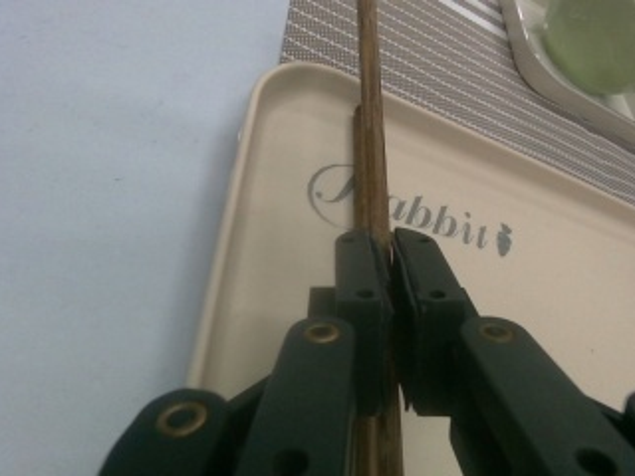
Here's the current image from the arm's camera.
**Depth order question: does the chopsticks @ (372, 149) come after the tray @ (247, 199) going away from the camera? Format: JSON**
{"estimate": false}

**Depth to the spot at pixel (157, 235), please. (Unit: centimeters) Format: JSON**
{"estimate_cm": 12.8}

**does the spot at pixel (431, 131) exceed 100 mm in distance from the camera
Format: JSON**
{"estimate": true}

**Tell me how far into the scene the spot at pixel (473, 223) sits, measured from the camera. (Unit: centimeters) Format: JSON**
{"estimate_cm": 19.0}

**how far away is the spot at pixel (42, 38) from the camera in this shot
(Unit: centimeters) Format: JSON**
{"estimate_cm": 14.3}

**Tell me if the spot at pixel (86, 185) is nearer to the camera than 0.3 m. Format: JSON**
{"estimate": true}

